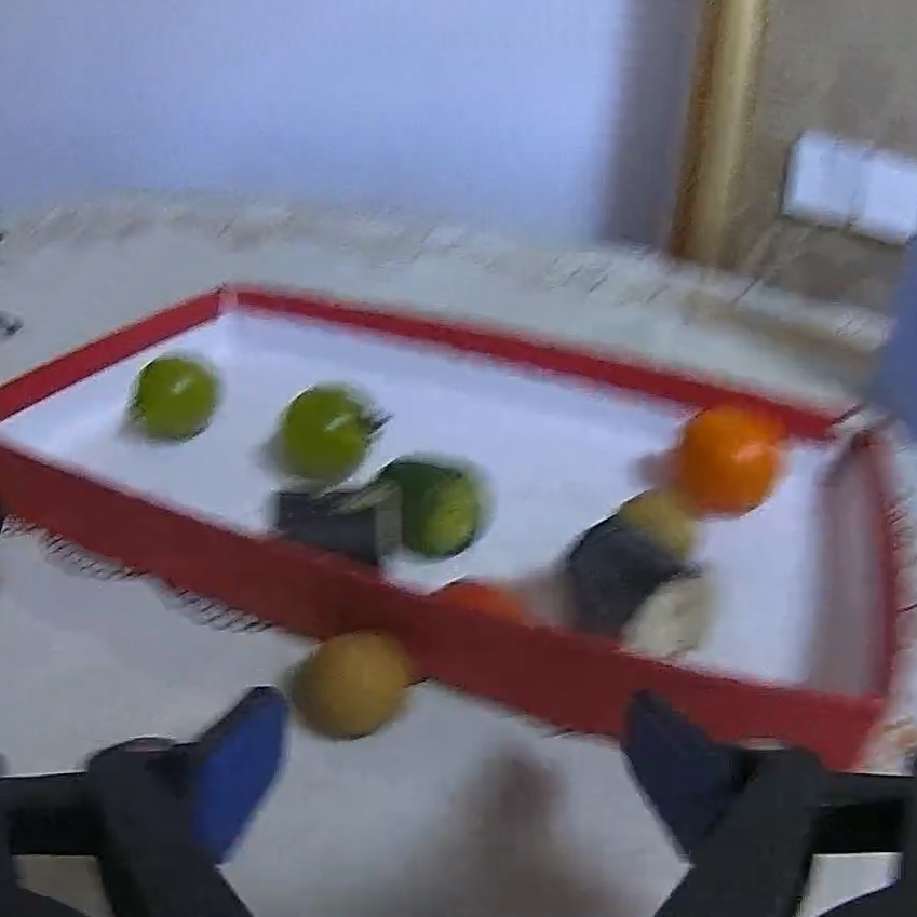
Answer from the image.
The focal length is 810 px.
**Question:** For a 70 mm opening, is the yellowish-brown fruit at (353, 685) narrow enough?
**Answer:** yes

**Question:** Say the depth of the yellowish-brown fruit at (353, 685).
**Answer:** 185 mm

